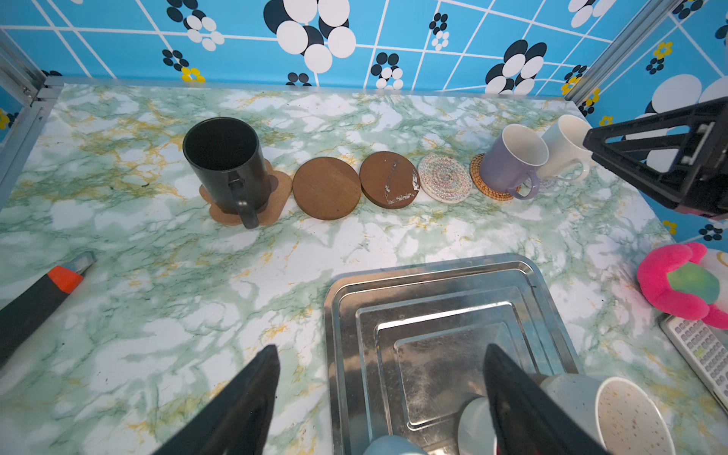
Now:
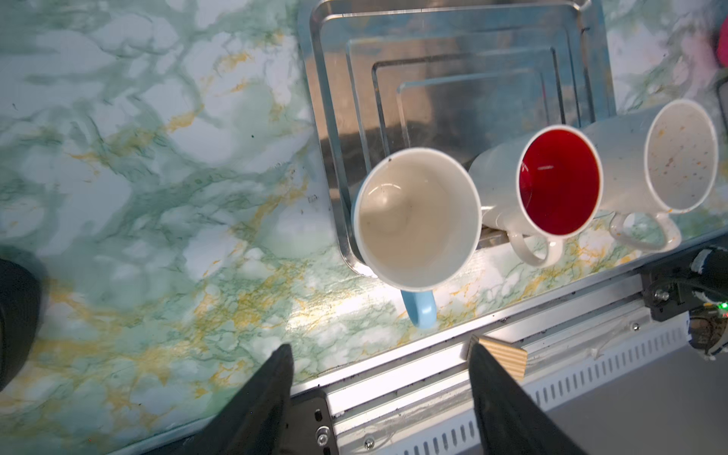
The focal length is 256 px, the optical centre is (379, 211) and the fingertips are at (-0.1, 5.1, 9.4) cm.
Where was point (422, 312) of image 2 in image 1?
out of view
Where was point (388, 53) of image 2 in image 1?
[388, 317]
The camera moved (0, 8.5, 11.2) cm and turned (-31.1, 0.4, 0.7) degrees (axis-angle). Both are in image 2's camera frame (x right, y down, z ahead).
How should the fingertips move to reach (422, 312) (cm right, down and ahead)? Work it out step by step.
Same point in image 1: out of view, so can't triangulate
Depth ≈ 17.3 cm
Right of the camera ≈ 2.9 cm
Down from the camera ≈ 6.4 cm
From the fingertips = (right, down, depth) − fingertips = (2.9, 6.4, 17.3) − (-0.1, 5.1, 9.4) = (3.0, 1.3, 7.9) cm
Between the fingers? no
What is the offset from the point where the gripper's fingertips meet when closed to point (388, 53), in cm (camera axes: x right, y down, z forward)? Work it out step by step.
Same point in image 1: (388, 317)
Lens distortion: small, but non-square pixels can throw off triangulation
Depth ≈ 25.7 cm
Right of the camera ≈ 0.9 cm
Down from the camera ≈ -14.9 cm
From the fingertips = (right, down, depth) − fingertips = (0.9, -14.9, 25.7) − (-0.1, 5.1, 9.4) = (1.0, -20.0, 16.3) cm
Between the fingers? no
